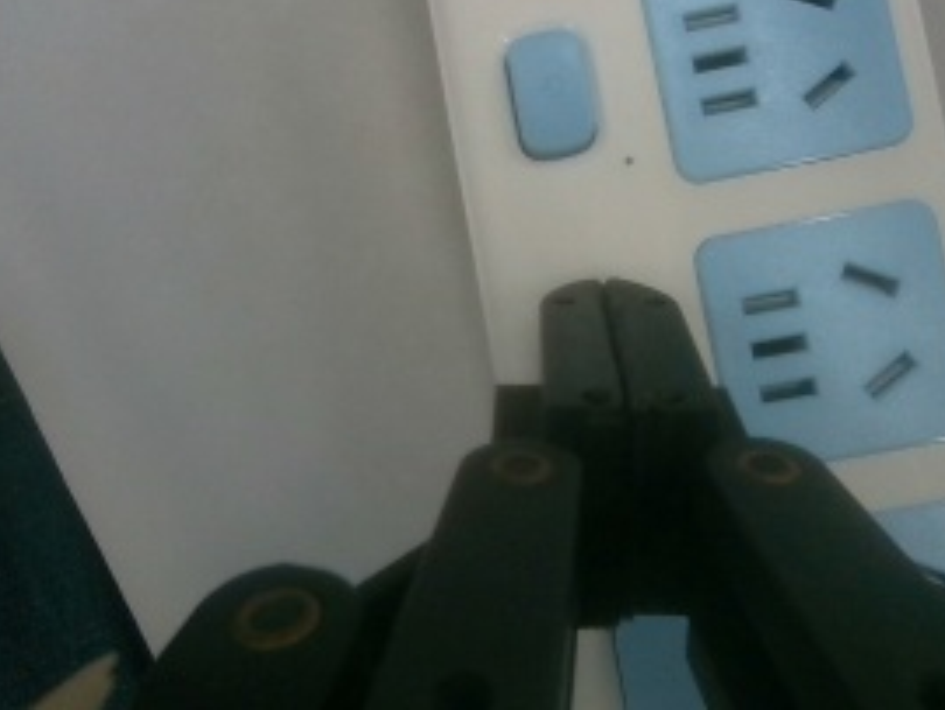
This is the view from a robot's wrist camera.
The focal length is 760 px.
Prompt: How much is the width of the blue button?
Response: 12 millimeters

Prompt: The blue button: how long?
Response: 18 millimeters

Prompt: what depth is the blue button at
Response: 109 millimeters

